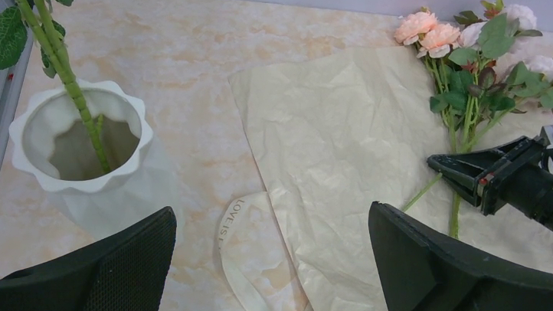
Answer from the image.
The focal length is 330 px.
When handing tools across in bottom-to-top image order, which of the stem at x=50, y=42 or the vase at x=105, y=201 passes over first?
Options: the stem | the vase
the vase
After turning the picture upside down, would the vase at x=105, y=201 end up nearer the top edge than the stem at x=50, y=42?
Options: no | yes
yes
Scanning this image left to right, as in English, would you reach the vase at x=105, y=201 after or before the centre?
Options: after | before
before
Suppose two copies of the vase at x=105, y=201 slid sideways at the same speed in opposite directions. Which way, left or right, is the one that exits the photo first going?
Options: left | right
left
